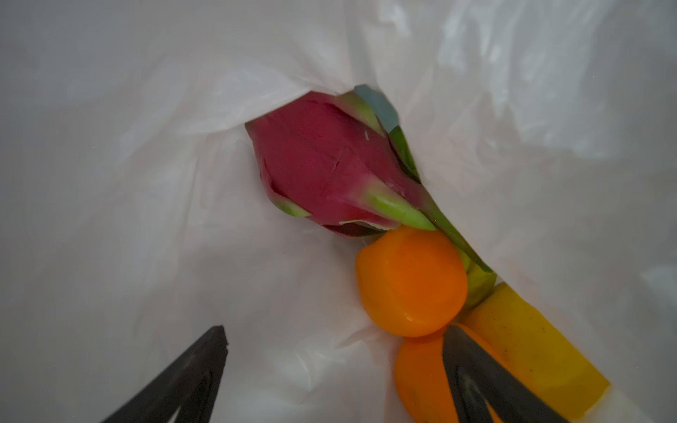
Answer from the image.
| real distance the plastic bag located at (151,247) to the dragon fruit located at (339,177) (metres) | 0.145 |
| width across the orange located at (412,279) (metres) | 0.072 |
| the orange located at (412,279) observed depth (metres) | 0.148 |
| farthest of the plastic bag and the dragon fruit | plastic bag |
